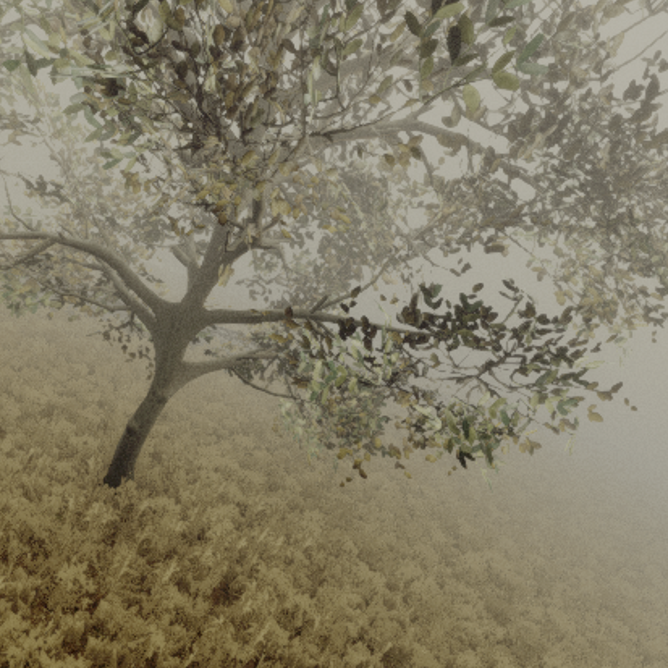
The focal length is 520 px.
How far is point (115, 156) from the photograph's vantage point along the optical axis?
5118mm

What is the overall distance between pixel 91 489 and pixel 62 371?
5982mm

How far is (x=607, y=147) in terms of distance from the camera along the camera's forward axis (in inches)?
279

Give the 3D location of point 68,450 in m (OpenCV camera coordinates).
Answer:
(-5.36, 2.35, 9.66)

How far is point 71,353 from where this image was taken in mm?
14724

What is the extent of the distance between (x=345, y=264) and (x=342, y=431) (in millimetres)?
7455

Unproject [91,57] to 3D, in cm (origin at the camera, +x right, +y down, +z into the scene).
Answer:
(-240, -267, 522)

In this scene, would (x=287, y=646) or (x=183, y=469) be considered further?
(x=183, y=469)

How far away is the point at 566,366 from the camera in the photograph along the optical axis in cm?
620

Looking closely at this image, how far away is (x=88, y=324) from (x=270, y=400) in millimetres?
7412

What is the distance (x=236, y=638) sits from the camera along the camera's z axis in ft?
21.8

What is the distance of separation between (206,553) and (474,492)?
553 inches

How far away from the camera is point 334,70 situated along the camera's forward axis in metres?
4.84

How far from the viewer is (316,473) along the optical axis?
44.5 ft

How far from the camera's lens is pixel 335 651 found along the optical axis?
750 centimetres

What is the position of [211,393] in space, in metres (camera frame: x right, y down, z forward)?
(-4.05, 2.00, 16.37)

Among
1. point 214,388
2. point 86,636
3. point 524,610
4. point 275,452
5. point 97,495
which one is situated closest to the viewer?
point 86,636

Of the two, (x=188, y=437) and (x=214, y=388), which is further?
(x=214, y=388)

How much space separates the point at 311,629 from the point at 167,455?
559 centimetres

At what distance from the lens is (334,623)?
8.21m

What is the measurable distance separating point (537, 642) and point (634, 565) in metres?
11.8

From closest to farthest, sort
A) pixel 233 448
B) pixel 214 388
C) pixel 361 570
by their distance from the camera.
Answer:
pixel 361 570
pixel 233 448
pixel 214 388

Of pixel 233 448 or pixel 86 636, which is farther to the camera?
pixel 233 448
